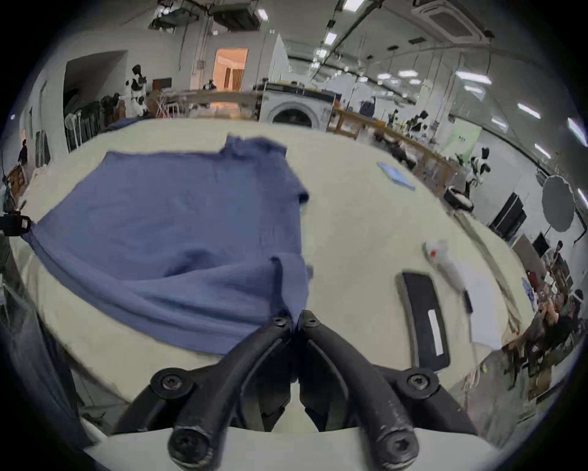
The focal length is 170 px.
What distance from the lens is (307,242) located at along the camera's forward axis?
0.265 meters

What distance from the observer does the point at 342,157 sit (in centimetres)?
60.7

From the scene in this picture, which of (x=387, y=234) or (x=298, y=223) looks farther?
(x=387, y=234)

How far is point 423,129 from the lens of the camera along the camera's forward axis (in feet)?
9.029

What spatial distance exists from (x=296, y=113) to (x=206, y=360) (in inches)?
64.30

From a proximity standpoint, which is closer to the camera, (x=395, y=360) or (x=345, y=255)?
(x=395, y=360)

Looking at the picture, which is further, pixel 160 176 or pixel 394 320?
pixel 160 176

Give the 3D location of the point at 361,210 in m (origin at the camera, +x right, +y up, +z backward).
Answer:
(0.148, 0.054, -0.361)

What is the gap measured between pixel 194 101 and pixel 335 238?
1.901 meters

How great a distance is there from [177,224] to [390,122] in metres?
7.214

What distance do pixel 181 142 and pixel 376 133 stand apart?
22.038 ft

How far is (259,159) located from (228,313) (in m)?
0.380

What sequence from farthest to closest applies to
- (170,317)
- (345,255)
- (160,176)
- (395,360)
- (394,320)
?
(160,176) → (345,255) → (394,320) → (395,360) → (170,317)

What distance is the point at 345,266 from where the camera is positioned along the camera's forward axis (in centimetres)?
24.5

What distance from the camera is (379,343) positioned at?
0.551 ft

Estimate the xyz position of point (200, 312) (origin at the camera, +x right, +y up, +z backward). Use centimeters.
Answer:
(-7.9, -6.5, -12.4)

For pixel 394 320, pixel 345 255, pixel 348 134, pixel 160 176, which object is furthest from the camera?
pixel 348 134

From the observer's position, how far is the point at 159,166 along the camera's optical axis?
339mm

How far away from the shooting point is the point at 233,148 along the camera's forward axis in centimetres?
38.4

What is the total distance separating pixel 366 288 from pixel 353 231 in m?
0.116

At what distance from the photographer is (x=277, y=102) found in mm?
1172

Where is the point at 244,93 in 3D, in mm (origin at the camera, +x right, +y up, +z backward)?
(-428, 1232, -1139)

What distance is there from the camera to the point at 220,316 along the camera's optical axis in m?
0.127
